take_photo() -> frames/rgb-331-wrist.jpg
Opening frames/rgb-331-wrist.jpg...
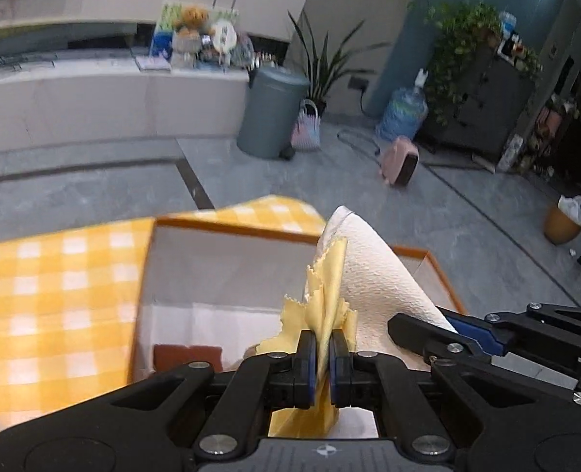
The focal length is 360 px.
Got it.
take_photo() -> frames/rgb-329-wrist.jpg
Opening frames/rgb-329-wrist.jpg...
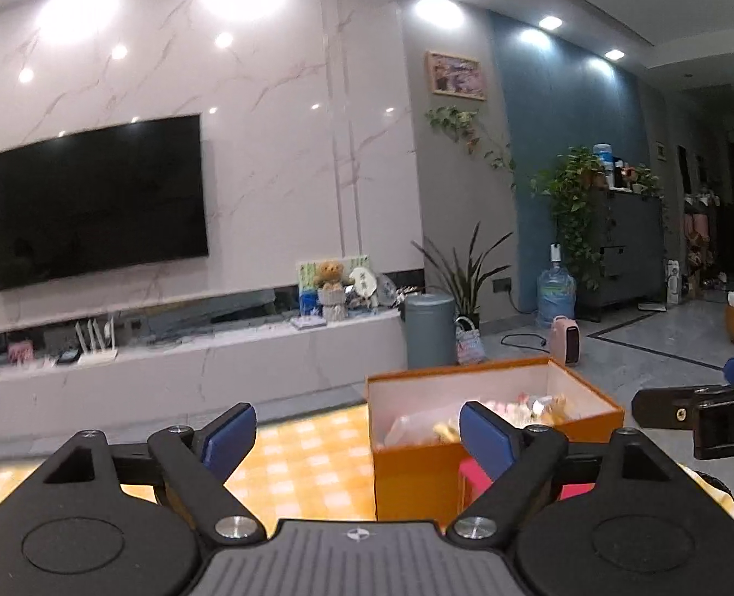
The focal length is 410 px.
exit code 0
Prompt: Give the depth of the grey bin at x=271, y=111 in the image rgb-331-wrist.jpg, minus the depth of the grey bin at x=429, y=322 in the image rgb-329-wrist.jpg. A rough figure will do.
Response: -1 ft

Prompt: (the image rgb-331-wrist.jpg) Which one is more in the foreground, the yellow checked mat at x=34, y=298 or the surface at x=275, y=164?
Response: The yellow checked mat at x=34, y=298

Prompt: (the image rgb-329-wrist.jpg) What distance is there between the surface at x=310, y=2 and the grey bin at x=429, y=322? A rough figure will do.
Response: 6 ft

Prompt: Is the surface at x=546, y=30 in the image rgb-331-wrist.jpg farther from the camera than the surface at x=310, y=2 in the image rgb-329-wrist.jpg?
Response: Yep

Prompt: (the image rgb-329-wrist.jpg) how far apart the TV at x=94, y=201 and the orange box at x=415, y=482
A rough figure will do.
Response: 6 ft

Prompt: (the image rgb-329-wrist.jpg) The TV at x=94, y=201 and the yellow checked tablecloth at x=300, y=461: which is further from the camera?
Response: The TV

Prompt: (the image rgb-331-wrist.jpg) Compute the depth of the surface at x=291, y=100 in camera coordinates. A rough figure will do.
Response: 5 ft

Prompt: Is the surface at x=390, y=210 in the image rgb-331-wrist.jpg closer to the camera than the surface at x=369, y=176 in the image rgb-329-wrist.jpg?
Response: Yep

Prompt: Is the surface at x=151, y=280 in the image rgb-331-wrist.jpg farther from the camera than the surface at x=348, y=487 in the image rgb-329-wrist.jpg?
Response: Nope

